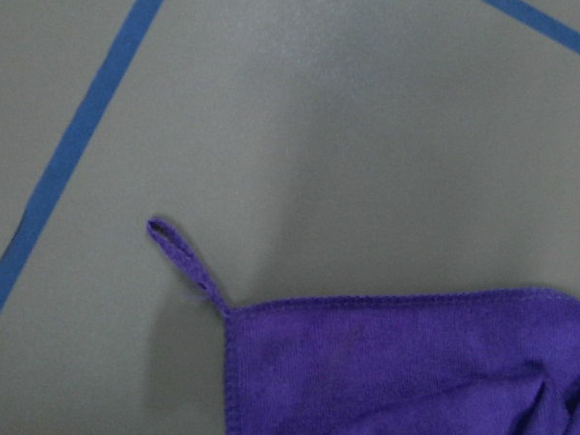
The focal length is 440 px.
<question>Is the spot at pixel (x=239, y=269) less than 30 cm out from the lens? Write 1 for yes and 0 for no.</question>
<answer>1</answer>
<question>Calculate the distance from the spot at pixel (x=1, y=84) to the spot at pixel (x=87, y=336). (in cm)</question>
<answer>~10.6 cm</answer>
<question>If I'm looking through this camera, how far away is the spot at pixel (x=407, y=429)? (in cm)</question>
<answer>~18.6 cm</answer>
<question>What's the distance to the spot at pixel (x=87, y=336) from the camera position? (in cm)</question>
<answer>~17.7 cm</answer>
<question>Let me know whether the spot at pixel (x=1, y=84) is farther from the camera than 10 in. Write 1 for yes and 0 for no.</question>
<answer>0</answer>
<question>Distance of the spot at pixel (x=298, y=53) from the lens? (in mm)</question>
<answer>~196 mm</answer>
